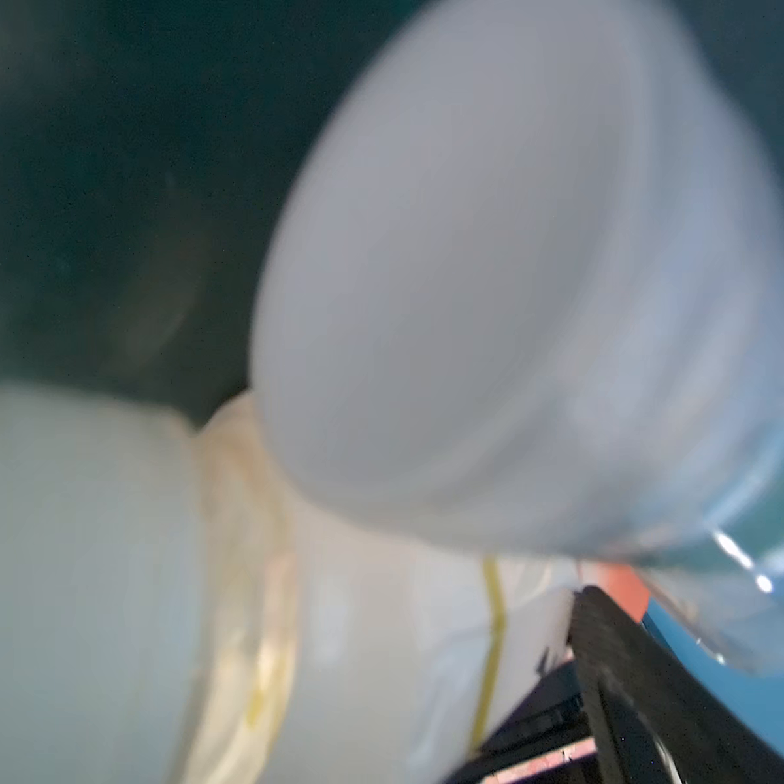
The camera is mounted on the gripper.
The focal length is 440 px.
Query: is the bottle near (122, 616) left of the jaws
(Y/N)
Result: Y
